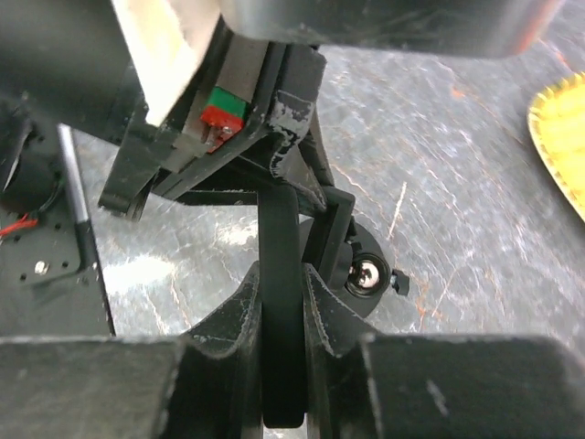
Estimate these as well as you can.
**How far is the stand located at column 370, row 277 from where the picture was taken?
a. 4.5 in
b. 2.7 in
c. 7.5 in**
c

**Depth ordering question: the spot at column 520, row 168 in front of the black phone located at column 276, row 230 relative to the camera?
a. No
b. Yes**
a

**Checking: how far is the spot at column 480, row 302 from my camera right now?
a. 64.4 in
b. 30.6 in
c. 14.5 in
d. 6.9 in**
c

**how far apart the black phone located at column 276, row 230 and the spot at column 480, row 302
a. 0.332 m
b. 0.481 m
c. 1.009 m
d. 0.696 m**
a

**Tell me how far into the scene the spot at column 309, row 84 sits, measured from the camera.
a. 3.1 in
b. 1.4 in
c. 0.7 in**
a

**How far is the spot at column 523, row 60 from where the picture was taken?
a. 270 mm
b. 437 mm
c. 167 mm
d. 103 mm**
b

